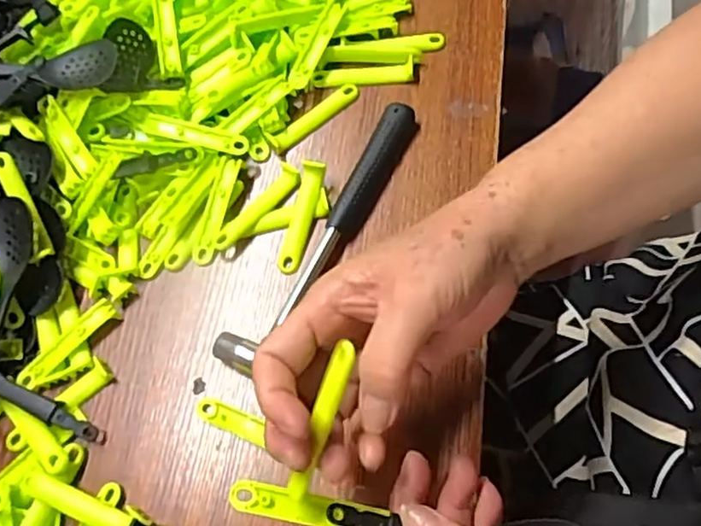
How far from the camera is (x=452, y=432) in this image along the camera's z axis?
0.377m

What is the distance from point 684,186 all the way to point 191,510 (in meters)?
0.320

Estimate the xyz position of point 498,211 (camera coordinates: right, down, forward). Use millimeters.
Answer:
(69, -24, 307)

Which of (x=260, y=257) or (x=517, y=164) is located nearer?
(x=517, y=164)

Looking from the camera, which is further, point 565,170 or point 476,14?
point 476,14

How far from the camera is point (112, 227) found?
433mm

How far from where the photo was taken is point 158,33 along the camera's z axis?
0.460 meters

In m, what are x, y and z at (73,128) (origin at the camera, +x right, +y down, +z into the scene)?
(-0.194, -0.094, 0.449)

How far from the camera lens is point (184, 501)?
1.225 ft

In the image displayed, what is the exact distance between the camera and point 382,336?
0.901ft

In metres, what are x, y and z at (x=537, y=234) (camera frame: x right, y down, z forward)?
(0.091, -0.014, 0.317)

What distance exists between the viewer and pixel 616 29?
0.960m

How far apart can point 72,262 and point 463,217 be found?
0.281 meters

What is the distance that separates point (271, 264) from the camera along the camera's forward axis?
430 mm

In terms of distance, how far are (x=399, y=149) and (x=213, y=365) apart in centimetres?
19.1

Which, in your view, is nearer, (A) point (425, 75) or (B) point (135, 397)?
(B) point (135, 397)

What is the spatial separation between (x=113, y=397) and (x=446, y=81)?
12.35 inches

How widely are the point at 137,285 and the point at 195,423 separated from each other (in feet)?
0.353

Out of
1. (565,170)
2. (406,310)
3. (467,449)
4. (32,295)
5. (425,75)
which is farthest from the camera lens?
(425,75)

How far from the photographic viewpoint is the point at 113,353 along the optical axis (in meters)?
0.416

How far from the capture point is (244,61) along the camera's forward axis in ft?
1.524

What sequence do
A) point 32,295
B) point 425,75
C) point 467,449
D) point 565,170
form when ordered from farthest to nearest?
point 425,75, point 32,295, point 467,449, point 565,170

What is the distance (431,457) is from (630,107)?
21.7 centimetres
